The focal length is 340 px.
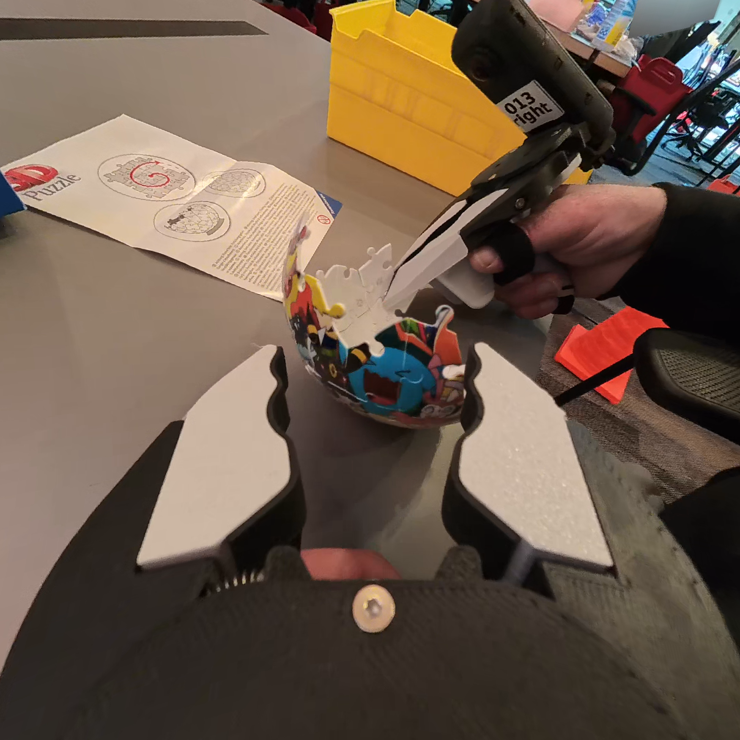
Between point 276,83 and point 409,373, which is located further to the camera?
point 276,83

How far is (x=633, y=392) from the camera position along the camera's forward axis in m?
1.41

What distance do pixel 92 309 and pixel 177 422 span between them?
158 millimetres

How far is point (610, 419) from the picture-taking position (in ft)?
4.17

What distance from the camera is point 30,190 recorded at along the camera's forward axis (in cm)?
23.0

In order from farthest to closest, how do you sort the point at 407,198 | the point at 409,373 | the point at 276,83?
1. the point at 276,83
2. the point at 407,198
3. the point at 409,373

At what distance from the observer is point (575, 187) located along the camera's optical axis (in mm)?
225

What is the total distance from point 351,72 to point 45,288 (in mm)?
329

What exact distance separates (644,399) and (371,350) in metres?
1.72

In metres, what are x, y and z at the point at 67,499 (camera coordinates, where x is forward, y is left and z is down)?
(0.142, 0.125, 0.054)

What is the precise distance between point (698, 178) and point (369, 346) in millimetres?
5878

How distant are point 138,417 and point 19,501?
5.0 cm

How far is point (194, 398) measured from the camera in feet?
0.59

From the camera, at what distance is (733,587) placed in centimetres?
14.6

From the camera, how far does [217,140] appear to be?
0.33 metres

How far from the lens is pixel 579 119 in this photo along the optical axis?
0.21 m

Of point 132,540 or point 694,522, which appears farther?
point 694,522

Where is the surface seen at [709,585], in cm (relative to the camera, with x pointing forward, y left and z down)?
(15.3, -15.6, 9.9)

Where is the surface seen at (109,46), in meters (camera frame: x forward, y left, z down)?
(0.377, 0.282, -0.351)

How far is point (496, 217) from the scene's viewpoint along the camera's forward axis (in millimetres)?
200

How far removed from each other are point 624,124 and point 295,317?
241.9 centimetres

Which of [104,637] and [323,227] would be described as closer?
[104,637]

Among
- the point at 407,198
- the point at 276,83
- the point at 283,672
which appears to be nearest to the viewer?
the point at 283,672
